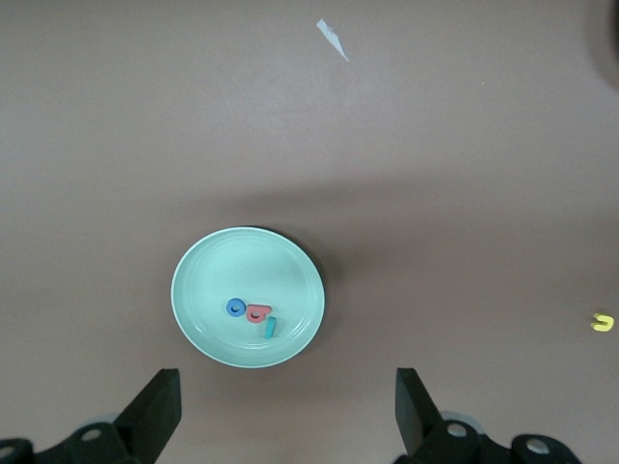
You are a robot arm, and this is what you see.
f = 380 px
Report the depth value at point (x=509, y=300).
0.509 metres.
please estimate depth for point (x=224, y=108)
0.448 metres.
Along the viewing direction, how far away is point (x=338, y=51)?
0.431 metres.
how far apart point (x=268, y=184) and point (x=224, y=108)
0.103 metres.
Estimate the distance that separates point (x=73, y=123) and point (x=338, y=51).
0.331 metres.
